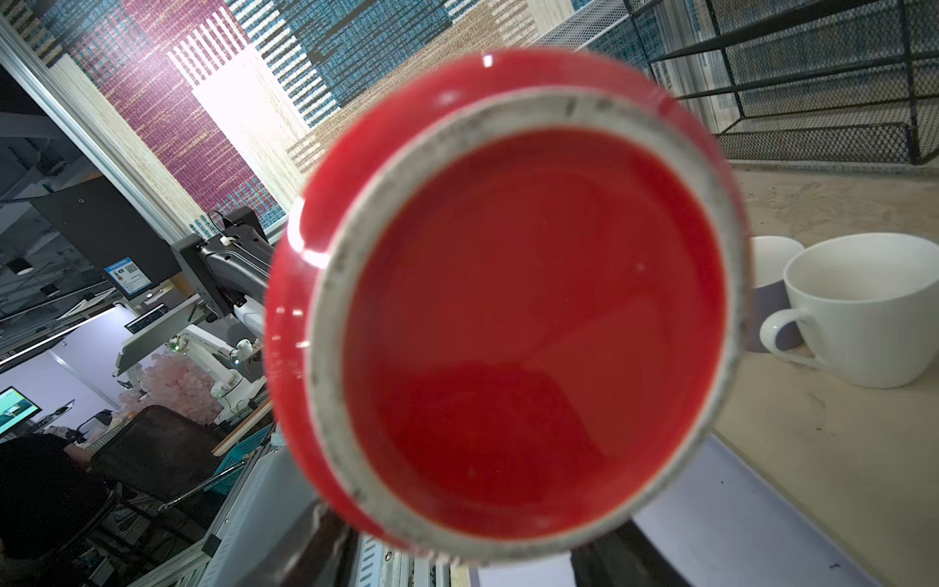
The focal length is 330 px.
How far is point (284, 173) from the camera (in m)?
0.662
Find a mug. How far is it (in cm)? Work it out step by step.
Location: (846, 272)
Edges: (849, 236), (849, 382)
Span in the image = 382 - 236 = 146 px
Actual span ≈ 11.7 cm
Depth = focal length × actual span / span in the image = 330 × 11.7 / 146 = 26.4 cm
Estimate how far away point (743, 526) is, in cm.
25.3
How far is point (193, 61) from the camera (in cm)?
58.5
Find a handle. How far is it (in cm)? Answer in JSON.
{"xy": [784, 316], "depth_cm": 26.9}
